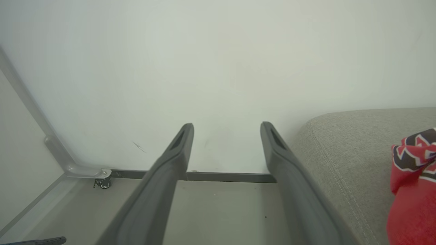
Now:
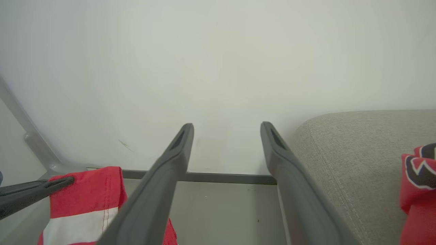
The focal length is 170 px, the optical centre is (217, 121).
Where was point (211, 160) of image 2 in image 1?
[219, 159]
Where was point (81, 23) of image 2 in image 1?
[101, 35]
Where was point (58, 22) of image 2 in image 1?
[80, 34]
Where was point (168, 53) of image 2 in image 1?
[180, 61]
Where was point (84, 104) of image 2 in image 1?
[102, 109]
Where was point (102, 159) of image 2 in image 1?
[115, 160]
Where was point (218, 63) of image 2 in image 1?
[226, 69]
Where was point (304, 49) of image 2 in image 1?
[305, 55]
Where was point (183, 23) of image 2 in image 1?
[194, 33]
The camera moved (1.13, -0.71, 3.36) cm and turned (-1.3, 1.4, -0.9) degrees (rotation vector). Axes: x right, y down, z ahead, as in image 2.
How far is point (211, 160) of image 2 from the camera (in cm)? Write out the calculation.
In image 1: (219, 159)
Lens distortion: small
Without the rotation = (219, 159) rotated by (1.3, -1.4, 0.9) degrees = (214, 155)
Parallax in y = 155 - 160 = -5 px, too small to triangulate
Estimated depth ≈ 56.7 cm
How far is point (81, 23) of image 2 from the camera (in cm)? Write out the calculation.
In image 1: (101, 35)
Lens distortion: too large to triangulate
Estimated depth ≈ 37.4 cm
